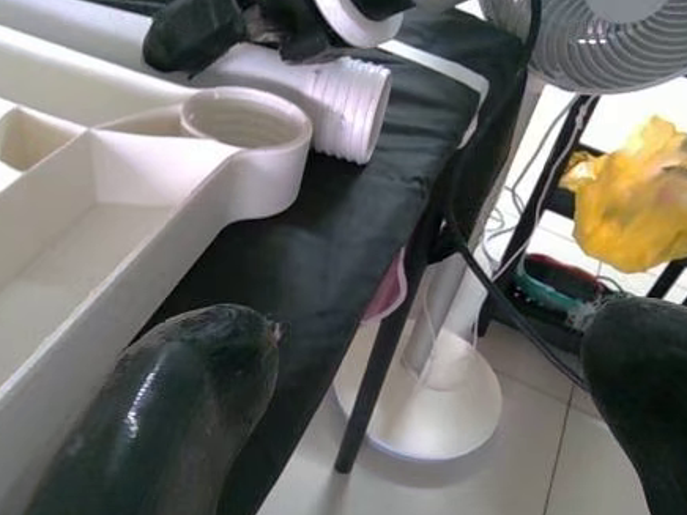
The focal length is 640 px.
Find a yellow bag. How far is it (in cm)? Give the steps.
Position in the image: (645, 189)
Edge pixels: (626, 140), (663, 261)
Size in pixels = sqrt((663 - 626)**2 + (261 - 140)**2) = 127 px
Real size ~ 21.1 cm
Depth = focal length * real size / size in pixels = 640 * 21.1 / 127 = 106.3 cm
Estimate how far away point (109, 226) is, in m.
0.229
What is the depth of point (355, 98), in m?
0.290
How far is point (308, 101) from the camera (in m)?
0.292
